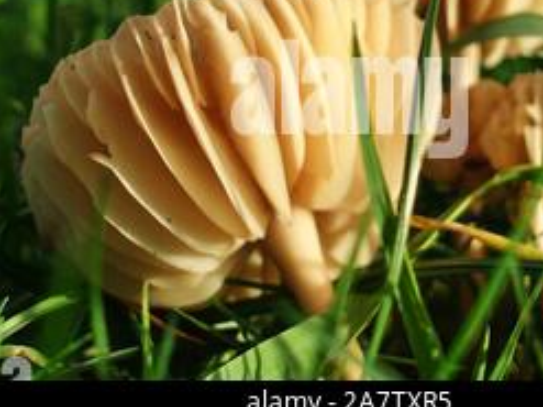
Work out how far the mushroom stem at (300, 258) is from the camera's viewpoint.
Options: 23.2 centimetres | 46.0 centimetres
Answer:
23.2 centimetres
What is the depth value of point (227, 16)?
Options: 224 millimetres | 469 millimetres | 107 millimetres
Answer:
224 millimetres
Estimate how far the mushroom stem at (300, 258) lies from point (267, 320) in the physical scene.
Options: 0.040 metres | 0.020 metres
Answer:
0.020 metres
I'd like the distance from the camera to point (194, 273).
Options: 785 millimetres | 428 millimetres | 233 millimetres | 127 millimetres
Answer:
233 millimetres
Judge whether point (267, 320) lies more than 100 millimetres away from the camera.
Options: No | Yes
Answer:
Yes
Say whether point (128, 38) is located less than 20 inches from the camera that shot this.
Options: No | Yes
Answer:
Yes
